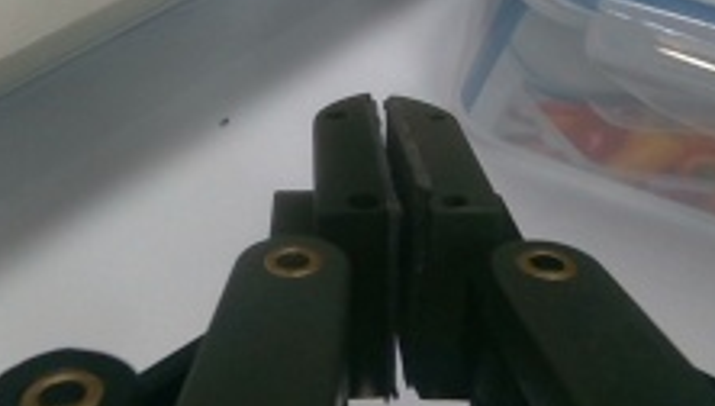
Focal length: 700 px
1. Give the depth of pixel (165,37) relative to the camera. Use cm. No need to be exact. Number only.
20
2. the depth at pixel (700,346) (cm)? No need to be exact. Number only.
18
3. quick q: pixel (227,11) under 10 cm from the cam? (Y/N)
N
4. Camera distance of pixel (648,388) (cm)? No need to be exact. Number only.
6
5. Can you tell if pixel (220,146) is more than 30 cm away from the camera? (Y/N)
N
